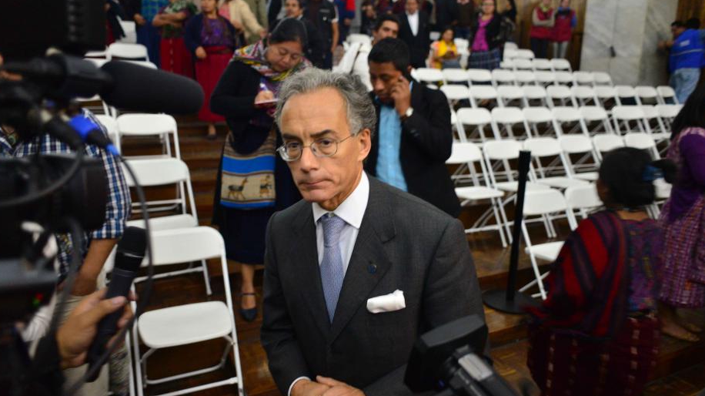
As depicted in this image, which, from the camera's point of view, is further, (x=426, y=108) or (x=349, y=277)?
(x=426, y=108)

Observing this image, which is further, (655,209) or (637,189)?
(655,209)

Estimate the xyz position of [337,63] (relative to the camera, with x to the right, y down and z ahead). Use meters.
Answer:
(-0.22, -1.95, 7.28)

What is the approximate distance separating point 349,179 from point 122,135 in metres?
4.02

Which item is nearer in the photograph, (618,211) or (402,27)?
(618,211)

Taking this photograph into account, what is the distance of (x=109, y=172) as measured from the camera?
169 cm

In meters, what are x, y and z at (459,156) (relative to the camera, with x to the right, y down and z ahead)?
(0.96, -0.37, 4.51)

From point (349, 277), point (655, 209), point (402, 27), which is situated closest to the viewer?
point (349, 277)

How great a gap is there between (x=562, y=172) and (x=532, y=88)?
170cm

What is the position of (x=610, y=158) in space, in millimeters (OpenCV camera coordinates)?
(1002, -154, 1949)

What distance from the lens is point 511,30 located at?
887 centimetres

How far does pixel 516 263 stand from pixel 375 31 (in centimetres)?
205

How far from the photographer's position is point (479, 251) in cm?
419

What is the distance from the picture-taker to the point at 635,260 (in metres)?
1.78

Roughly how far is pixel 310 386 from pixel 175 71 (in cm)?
499

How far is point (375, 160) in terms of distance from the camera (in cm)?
253

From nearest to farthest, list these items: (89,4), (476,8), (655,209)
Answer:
(89,4)
(655,209)
(476,8)

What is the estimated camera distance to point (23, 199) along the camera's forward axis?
535mm

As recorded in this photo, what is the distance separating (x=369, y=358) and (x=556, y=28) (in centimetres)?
1017

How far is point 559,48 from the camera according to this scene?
10.5 m

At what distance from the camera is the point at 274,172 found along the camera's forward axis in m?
2.76

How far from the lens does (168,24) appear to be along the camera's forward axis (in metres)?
5.35

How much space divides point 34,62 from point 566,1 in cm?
1072
